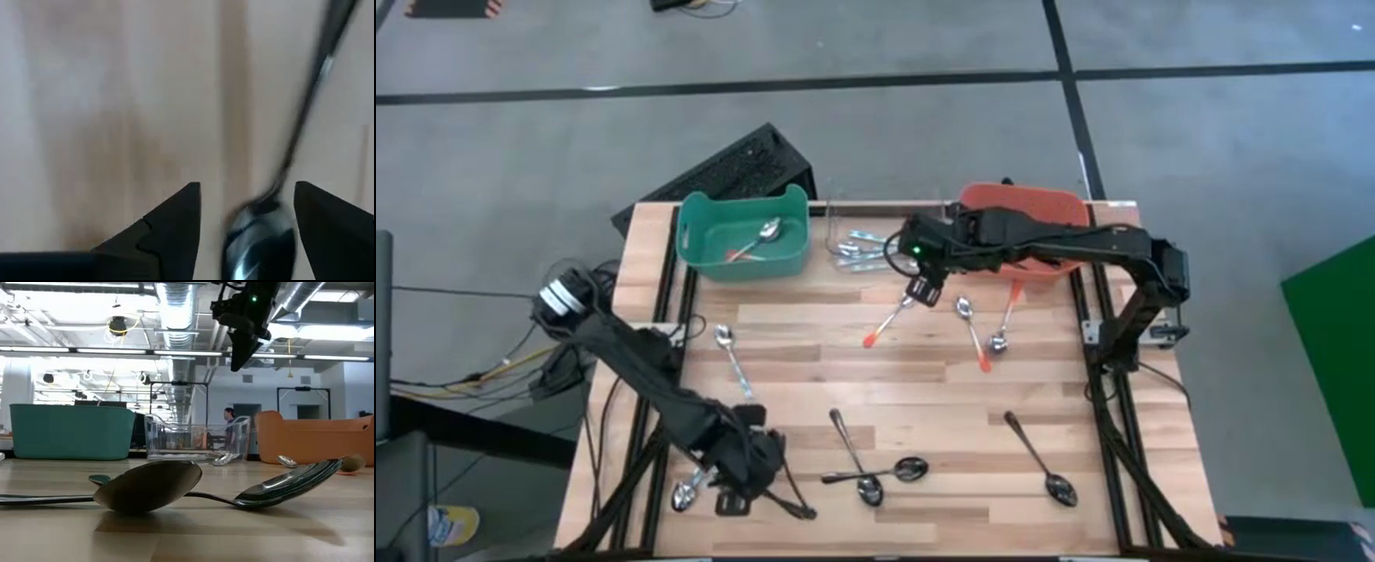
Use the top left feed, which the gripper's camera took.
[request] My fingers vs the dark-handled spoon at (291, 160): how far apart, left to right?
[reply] Just about 2.8 centimetres right.
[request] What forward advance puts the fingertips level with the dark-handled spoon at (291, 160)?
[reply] Still 5.0 centimetres.
